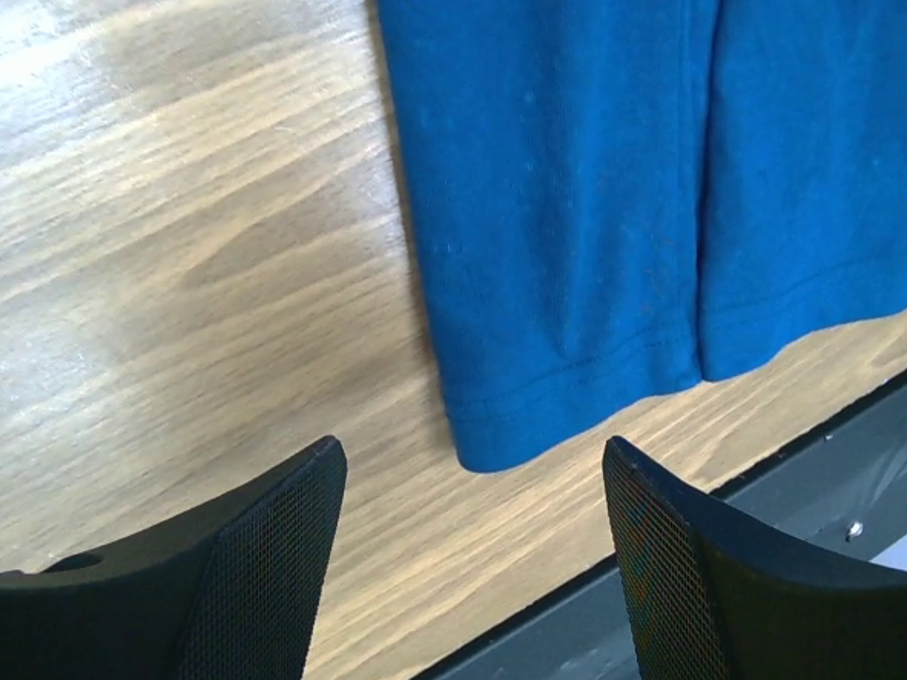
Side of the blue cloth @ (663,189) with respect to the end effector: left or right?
right

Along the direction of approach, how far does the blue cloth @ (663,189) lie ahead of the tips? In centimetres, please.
approximately 8.6 centimetres

